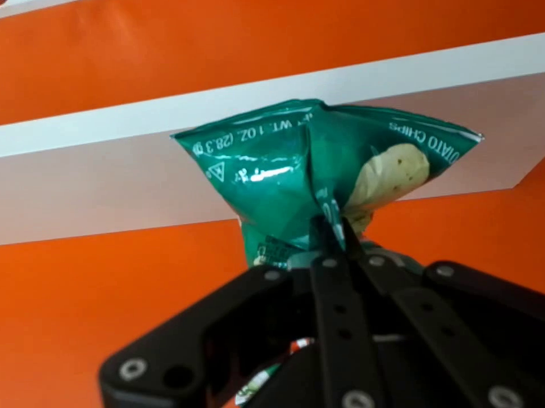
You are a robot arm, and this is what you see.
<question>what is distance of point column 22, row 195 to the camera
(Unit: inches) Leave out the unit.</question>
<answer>13.8</answer>
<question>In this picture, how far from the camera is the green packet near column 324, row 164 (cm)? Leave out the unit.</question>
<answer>14.6</answer>
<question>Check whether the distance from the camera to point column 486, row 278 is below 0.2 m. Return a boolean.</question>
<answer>true</answer>
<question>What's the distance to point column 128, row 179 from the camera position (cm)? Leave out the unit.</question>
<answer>33.7</answer>
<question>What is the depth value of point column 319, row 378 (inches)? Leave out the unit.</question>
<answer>3.3</answer>
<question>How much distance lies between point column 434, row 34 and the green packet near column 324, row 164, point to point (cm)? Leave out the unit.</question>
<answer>46.2</answer>
